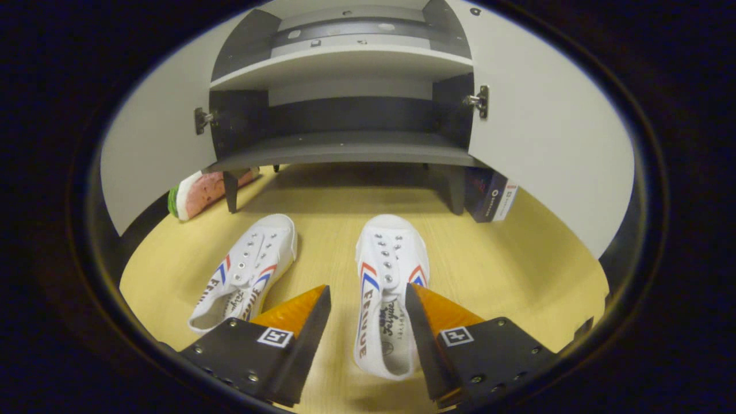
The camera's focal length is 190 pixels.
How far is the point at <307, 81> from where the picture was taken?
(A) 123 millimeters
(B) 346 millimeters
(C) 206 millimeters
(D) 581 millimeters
B
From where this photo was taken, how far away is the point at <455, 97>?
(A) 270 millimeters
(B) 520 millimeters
A
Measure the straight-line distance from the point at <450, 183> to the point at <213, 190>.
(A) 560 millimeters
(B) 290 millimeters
A
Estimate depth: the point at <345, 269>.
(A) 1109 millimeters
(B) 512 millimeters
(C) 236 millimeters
C
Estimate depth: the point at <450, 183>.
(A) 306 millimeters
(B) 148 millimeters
A
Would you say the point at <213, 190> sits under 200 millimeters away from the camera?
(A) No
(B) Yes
A
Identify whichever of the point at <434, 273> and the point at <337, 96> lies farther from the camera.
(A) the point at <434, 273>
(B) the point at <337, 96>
B
